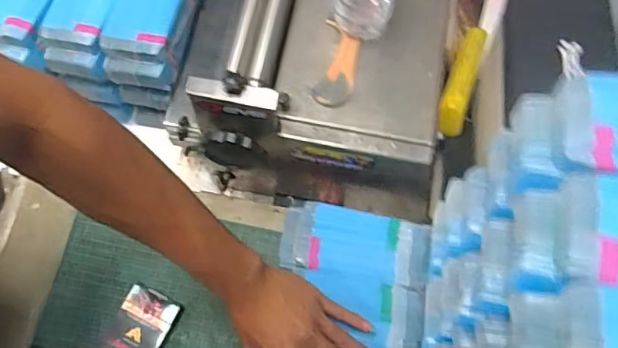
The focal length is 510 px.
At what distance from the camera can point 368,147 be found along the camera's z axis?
56.1 centimetres

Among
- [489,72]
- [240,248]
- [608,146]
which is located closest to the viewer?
[608,146]

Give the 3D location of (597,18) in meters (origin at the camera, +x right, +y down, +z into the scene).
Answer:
(0.320, -0.172, 0.590)

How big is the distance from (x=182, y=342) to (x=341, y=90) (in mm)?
345

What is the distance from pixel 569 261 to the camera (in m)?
0.296

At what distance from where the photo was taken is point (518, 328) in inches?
12.29

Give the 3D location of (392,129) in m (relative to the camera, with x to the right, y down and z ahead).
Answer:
(0.091, -0.048, 0.570)

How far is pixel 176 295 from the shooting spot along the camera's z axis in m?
0.607

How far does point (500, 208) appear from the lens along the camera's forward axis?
1.290 ft

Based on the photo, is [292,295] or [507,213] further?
[292,295]

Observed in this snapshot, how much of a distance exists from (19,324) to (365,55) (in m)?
0.510

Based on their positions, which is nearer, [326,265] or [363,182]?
[326,265]

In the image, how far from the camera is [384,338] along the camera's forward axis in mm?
560

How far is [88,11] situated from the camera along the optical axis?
0.649m

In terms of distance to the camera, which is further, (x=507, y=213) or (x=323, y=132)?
(x=323, y=132)

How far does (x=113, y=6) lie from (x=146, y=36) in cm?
6.3

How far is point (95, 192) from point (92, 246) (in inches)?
10.98

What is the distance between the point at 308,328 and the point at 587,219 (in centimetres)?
28.1

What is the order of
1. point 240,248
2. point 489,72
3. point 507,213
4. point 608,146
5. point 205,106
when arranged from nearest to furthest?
point 608,146, point 507,213, point 240,248, point 205,106, point 489,72

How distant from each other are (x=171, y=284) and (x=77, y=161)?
29.7 cm

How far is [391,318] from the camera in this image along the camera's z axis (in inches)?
22.36

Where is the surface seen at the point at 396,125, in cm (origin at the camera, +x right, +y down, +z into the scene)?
(9.6, -5.3, 57.2)

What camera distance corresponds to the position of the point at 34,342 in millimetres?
575
